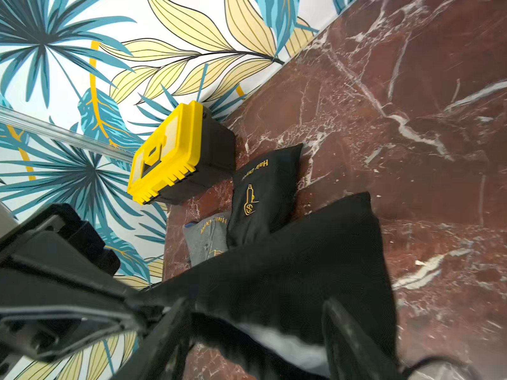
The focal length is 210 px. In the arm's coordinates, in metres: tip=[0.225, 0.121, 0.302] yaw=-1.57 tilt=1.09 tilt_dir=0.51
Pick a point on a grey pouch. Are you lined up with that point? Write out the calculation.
Grey pouch: pixel (203, 235)
Where the gripper would land if lowered vertically: (403, 296)
Offset right in the picture: about -0.376 m
Offset up in the picture: about 0.118 m
Picture right, in the arm's axes = (cos(yaw), sin(yaw)) = (cos(-1.57), sin(-1.57)) = (0.001, -1.000)
Picture up, in the arm's axes = (-sin(yaw), cos(yaw)) = (1.000, 0.001)
Move = offset right * picture right + offset up * picture up = -0.376 * (0.001, -1.000) + 0.118 * (1.000, 0.001) = (0.118, 0.376) m
Target = tip + move = (0.225, 0.121) + (0.118, 0.376) = (0.343, 0.497) m
Distance to move = sqrt(0.118^2 + 0.376^2) = 0.394 m
Lined up (within 0.02 m)? 0.394 >= 0.02, so no
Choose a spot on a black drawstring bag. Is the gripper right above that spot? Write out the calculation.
Black drawstring bag: pixel (265, 181)
Where the gripper would land if lowered vertically: (403, 296)
Offset right in the picture: about -0.182 m
Offset up in the picture: about 0.195 m
Picture right, in the arm's axes = (cos(yaw), sin(yaw)) = (cos(-1.57), sin(-1.57)) = (0.001, -1.000)
Picture up, in the arm's axes = (-sin(yaw), cos(yaw)) = (1.000, 0.001)
Move = offset right * picture right + offset up * picture up = -0.182 * (0.001, -1.000) + 0.195 * (1.000, 0.001) = (0.195, 0.182) m
Target = tip + move = (0.225, 0.121) + (0.195, 0.182) = (0.420, 0.303) m
Distance to move = sqrt(0.195^2 + 0.182^2) = 0.267 m
Lined up (within 0.02 m)? 0.267 >= 0.02, so no
